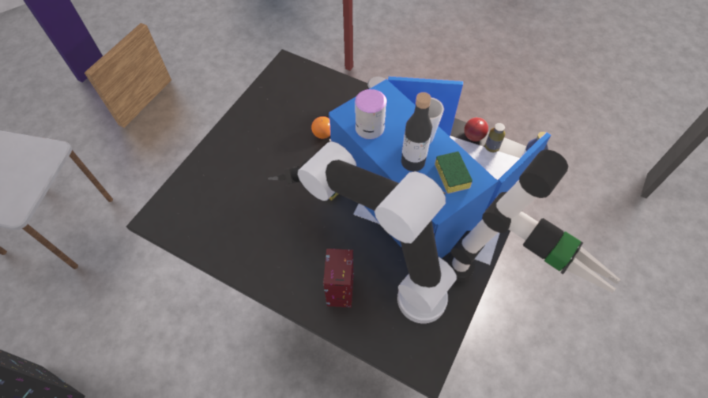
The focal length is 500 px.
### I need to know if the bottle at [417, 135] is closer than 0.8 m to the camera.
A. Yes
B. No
B

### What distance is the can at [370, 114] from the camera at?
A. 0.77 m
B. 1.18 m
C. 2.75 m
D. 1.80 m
B

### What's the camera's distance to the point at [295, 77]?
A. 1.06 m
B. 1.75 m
B

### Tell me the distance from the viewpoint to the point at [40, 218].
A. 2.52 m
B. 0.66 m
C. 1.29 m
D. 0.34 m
A

